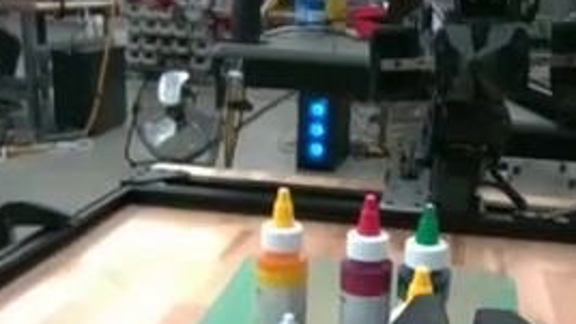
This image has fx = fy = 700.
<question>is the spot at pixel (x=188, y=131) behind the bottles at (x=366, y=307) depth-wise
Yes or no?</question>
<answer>Yes</answer>
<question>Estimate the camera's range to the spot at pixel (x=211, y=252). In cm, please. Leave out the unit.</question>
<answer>74.5</answer>
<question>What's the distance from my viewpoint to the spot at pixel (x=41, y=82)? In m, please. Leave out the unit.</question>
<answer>3.973</answer>
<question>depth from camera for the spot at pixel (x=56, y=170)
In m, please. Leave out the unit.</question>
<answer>3.223</answer>
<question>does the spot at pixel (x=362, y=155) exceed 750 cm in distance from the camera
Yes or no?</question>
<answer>No</answer>
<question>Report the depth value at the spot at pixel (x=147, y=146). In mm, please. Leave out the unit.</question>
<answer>3536</answer>
